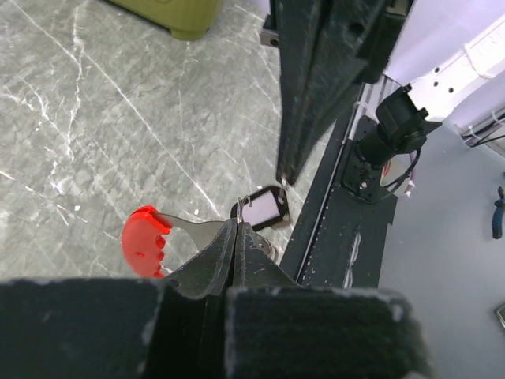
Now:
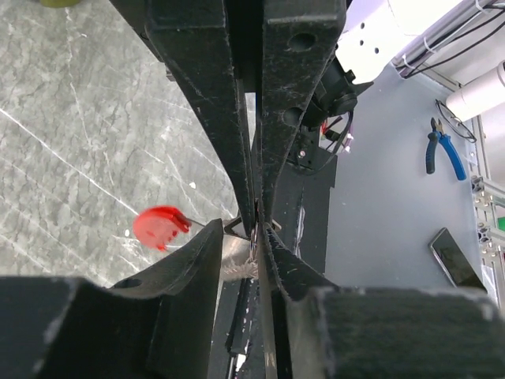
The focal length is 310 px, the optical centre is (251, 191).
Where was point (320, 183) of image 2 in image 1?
[378, 217]
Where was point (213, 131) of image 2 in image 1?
moved
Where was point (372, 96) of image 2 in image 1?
[436, 157]
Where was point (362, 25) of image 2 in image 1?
[437, 69]
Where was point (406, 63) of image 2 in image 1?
[473, 133]
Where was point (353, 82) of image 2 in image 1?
[426, 118]
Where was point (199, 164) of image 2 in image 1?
[268, 173]
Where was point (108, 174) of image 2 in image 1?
[191, 161]
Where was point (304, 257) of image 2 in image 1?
[355, 281]
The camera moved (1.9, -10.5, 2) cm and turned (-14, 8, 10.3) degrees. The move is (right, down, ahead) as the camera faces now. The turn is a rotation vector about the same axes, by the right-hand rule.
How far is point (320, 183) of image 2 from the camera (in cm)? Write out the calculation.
Same point in image 1: (378, 217)
Lens distortion: small
With the camera's turn undone = (378, 217) rotated by (14, -8, -10.3) degrees = (327, 123)
Parallax in y = 123 - 183 = -60 px
Pixels from centre = 123 - 191 = -68 px
Depth = (focal length × move down - pixels from centre × move ahead) / parallax = (310 × (-10.5) - (-68) × 2) / (-60) = (-3255 - (-136)) / (-60) = -3119 / (-60) = 52.0 cm
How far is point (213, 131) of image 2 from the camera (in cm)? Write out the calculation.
Same point in image 1: it moved, so can't triangulate
Depth ≈ 11.6 cm
